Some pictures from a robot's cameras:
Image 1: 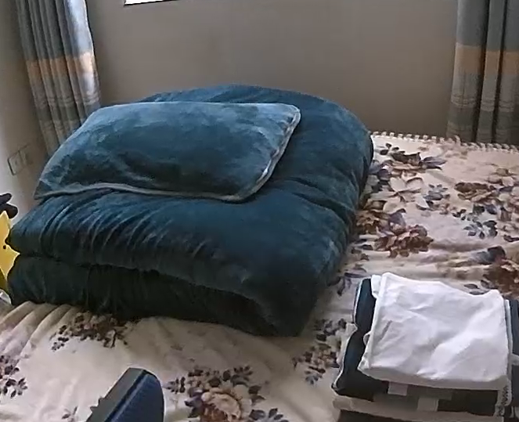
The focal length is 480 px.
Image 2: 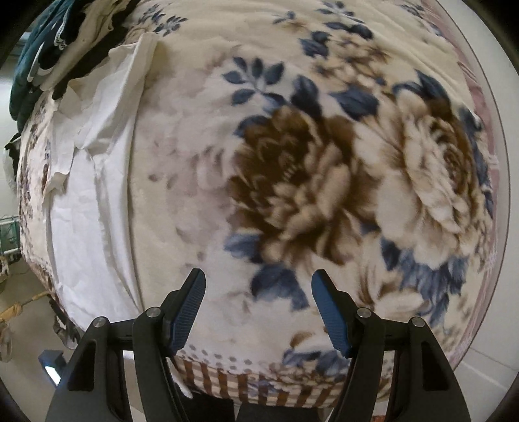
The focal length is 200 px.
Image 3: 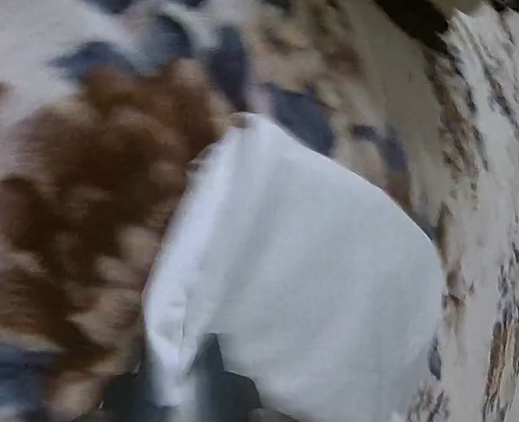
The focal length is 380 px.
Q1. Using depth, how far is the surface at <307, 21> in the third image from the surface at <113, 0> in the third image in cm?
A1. Around 14.7 centimetres, point to point.

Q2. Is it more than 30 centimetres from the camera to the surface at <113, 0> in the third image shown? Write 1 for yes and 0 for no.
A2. 0

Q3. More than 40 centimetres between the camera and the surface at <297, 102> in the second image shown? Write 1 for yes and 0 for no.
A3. 0

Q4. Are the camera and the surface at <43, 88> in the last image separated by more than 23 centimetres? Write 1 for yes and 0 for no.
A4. 0

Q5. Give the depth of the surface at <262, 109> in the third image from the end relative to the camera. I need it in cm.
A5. I'd say 118.4 centimetres.

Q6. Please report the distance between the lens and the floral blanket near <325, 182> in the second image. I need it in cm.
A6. Around 16.4 centimetres.

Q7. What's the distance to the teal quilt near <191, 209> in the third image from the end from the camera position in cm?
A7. It's about 94.2 centimetres away.

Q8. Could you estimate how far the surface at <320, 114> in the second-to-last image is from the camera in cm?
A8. Looks like 15.8 centimetres.

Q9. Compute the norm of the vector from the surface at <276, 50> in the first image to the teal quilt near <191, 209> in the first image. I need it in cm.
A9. The distance is about 98.2 centimetres.

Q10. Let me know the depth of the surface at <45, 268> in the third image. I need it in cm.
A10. It's 11.2 centimetres away.

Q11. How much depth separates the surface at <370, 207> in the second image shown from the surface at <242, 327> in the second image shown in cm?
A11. About 3.4 centimetres further away.

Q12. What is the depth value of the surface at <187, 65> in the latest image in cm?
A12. I'd estimate 16.8 centimetres.

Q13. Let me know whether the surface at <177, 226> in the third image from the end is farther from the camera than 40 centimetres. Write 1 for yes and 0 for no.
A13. 1

